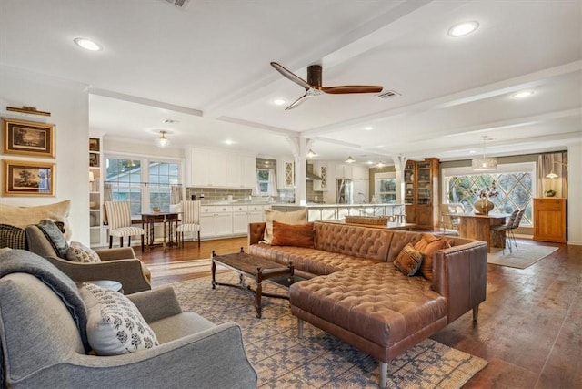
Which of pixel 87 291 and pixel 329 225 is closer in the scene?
pixel 87 291

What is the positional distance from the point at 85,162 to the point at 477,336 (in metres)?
4.29

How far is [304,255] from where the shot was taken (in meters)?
3.39

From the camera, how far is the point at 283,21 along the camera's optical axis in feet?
7.27

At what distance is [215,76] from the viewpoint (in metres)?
3.20

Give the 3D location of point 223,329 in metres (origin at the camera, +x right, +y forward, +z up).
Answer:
(-0.26, 1.13, -0.52)

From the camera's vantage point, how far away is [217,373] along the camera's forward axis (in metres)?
1.07

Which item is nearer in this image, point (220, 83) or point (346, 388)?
point (346, 388)

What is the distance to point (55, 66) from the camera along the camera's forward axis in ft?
9.65

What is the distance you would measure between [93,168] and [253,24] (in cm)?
503

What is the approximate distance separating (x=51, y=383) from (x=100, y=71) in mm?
3185

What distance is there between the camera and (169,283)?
3.64 meters

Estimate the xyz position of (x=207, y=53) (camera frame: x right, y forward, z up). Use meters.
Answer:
(-0.76, 2.70, 1.29)

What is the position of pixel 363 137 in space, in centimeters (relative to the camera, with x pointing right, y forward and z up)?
(158, 645, 125)

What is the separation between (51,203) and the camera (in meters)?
3.19

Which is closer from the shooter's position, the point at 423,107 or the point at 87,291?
the point at 87,291

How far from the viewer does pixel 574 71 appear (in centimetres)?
289

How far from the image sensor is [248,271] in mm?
2771

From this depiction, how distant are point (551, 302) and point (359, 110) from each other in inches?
127

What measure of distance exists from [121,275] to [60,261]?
0.42 meters

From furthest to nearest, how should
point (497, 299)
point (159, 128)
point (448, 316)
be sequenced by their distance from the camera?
point (159, 128) → point (497, 299) → point (448, 316)

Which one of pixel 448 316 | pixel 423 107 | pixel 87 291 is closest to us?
pixel 87 291

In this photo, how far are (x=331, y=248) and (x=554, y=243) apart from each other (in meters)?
6.38
